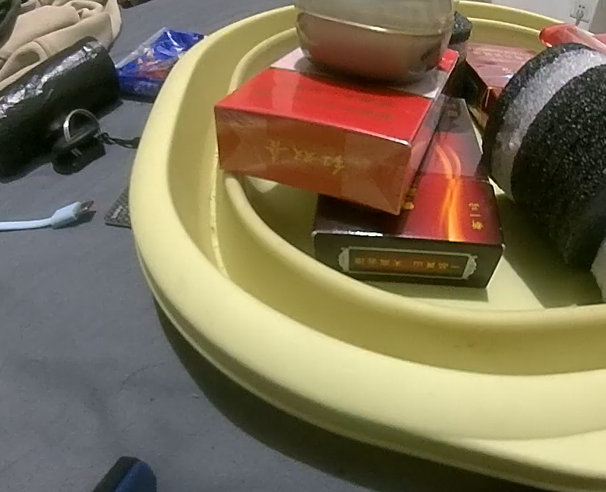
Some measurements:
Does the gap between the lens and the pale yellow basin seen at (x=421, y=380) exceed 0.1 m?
no

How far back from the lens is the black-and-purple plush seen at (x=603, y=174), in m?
0.098 m

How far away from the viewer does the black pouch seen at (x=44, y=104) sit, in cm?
19.6 cm

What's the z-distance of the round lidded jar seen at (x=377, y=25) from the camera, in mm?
99 mm

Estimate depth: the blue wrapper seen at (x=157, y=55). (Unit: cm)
23.8 cm

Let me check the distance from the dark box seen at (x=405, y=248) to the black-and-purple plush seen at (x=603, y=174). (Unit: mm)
59 mm

